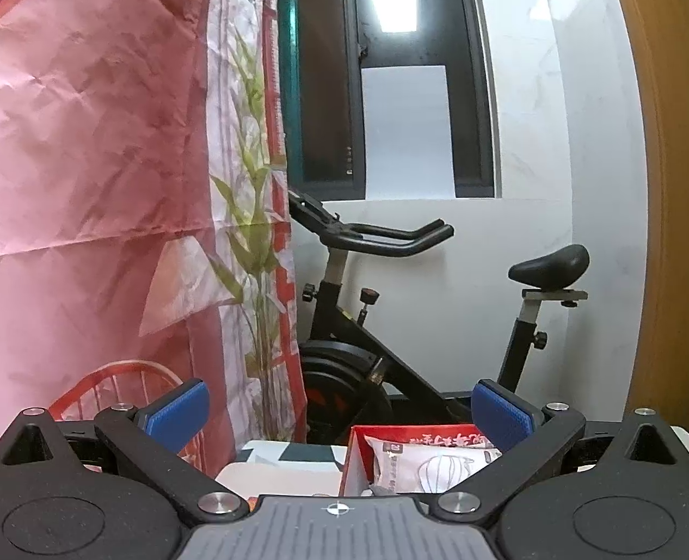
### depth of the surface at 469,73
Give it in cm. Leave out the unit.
135.7

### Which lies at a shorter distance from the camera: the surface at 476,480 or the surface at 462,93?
surface at 476,480

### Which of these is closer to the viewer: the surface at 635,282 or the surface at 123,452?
surface at 123,452

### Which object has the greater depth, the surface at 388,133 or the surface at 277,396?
surface at 388,133

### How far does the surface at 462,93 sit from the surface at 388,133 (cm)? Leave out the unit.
32.8

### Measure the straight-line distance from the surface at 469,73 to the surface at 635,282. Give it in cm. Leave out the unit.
99.2

